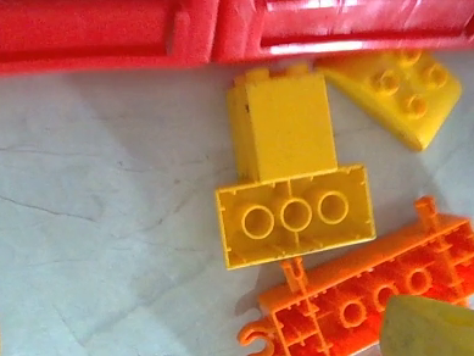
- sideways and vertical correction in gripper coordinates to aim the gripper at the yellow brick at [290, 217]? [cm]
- The gripper should go 4 centimetres right and 4 centimetres down.
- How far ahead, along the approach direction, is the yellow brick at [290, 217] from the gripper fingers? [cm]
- Estimated 9 centimetres.
